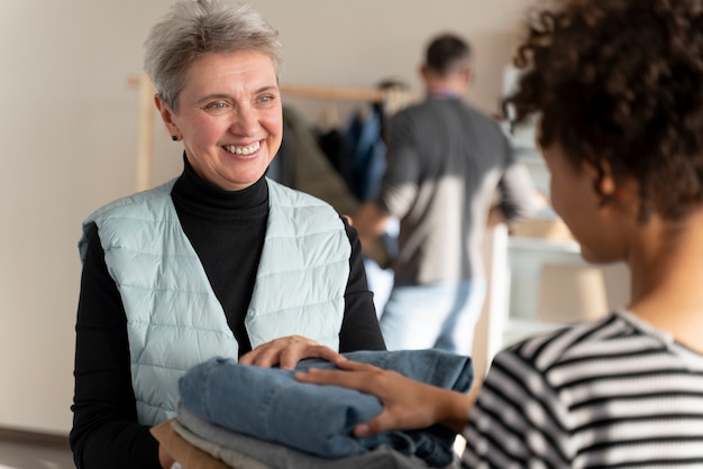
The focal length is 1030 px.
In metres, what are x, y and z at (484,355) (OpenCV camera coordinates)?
(0.64, 0.58, 4.95)

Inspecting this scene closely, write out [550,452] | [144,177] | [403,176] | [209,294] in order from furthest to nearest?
[144,177], [403,176], [209,294], [550,452]

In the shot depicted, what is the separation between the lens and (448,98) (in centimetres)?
381

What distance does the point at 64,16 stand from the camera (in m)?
5.09

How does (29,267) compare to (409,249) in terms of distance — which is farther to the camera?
(29,267)

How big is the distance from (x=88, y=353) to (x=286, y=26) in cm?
382

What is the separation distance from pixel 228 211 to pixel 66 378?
3857 mm

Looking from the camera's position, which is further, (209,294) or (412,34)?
(412,34)

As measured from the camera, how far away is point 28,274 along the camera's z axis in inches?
203

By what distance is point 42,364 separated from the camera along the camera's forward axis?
518 centimetres

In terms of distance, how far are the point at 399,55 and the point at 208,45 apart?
11.6 ft

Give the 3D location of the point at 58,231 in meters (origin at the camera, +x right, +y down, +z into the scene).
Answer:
(-1.45, -0.01, 5.12)

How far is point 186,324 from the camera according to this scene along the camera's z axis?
1455 millimetres

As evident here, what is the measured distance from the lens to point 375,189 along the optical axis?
4.74 meters

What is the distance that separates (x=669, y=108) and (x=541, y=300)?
416 centimetres

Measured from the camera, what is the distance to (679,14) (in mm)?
809

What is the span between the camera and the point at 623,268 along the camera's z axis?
4832 mm

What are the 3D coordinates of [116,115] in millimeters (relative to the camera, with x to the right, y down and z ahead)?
(-1171, -595, 5129)

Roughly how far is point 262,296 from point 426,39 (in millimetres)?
3666

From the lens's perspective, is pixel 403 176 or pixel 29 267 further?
pixel 29 267

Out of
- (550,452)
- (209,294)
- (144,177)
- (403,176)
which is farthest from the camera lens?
(144,177)

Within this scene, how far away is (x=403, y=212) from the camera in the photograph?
3.80 metres

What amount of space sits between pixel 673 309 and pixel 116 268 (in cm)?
85
